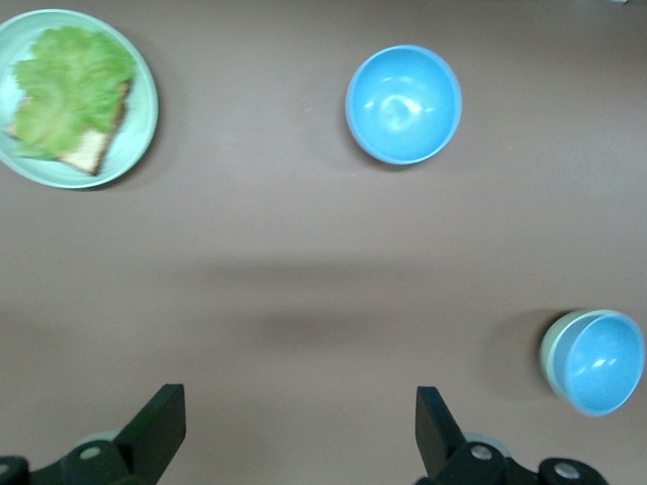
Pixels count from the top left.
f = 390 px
Cam-frame fingertip up/down to face the blue bowl located at (402, 96) = up
axial distance tip to the blue bowl located at (402, 96) (cm) = 35.3
the blue bowl located at (402, 96) left-right offset relative to the gripper (cm; use signs: + is right) = 10.7
